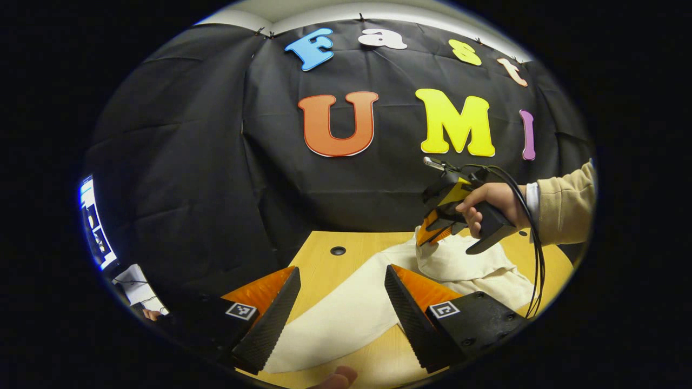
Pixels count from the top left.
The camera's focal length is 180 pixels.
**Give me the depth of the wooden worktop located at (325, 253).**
54.0 centimetres

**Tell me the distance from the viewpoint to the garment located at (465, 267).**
34.3 centimetres

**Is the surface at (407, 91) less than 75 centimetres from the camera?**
yes

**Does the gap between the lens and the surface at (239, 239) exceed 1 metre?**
no

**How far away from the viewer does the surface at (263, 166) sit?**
68.2 centimetres

